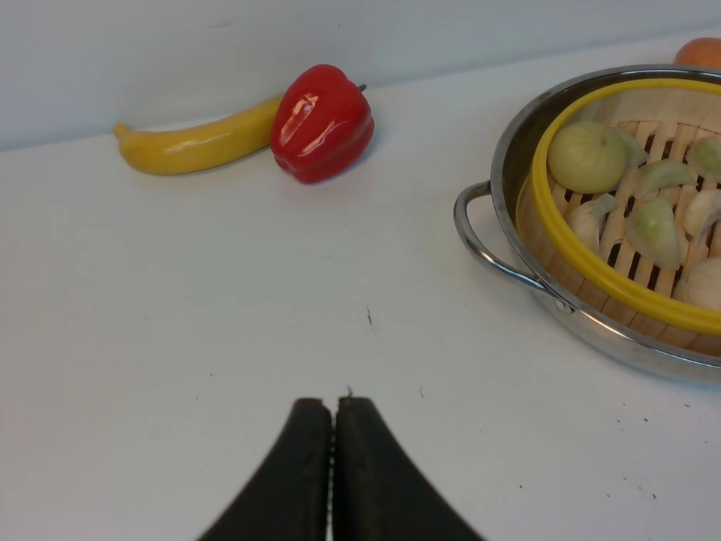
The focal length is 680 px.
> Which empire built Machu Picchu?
The Inca Empire
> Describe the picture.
A dark gripper points over a white table with a yellow banana, a red pepper and a metal pan holding a yellow-rimmed steamer basket of pale food pieces.
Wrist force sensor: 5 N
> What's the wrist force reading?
The wrist force sensor reads 5 N.
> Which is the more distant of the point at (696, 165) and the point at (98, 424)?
The point at (696, 165).
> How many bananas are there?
There is one banana.
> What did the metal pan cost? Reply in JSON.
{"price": null, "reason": "can't tell from the photo"}
